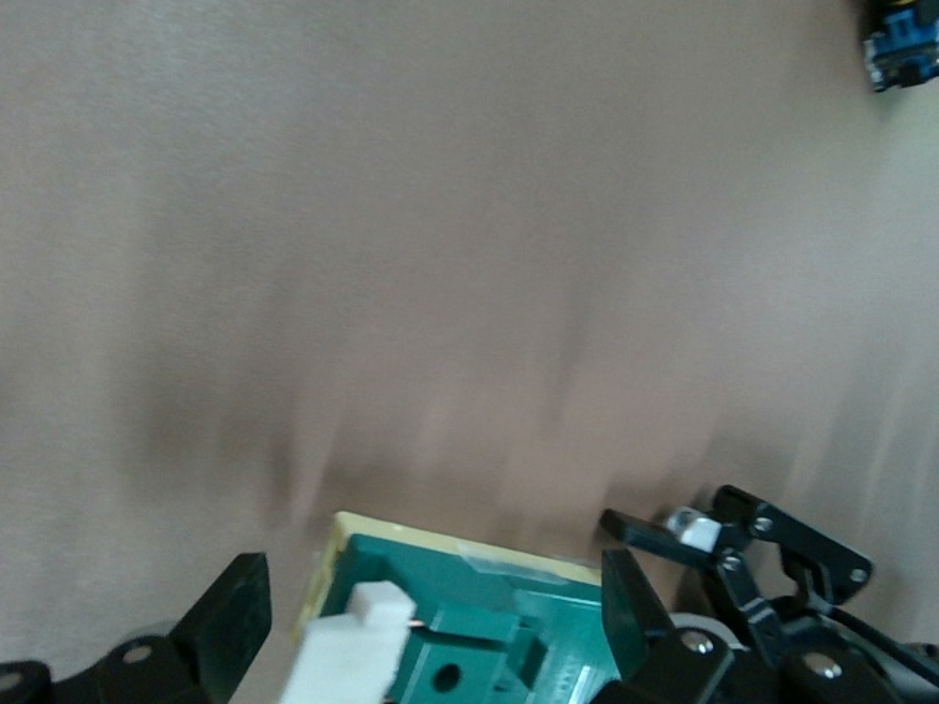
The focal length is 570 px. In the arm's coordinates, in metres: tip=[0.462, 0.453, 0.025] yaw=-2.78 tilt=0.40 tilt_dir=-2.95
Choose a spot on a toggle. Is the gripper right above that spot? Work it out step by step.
Toggle: at (352, 646)
Spot straight below the gripper: (431, 554)
Gap right in the picture ≈ -0.029 m
Gap up in the picture ≈ -0.005 m
Picture right, in the arm's axes = (cos(yaw), sin(yaw)) = (cos(-2.78), sin(-2.78)) = (-0.935, -0.354)
Picture up, in the arm's axes = (-sin(yaw), cos(yaw)) = (0.354, -0.935)
Move = gap right * picture right + gap up * picture up = -0.029 * (-0.935, -0.354) + (-0.005) * (0.354, -0.935) = (0.025, 0.015) m
New position = tip + move = (0.462, 0.453) + (0.025, 0.015) = (0.487, 0.468) m
Distance to move = sqrt(0.025^2 + 0.015^2) = 0.029 m
Lined up (within 0.02 m)? 0.029 >= 0.02, so no
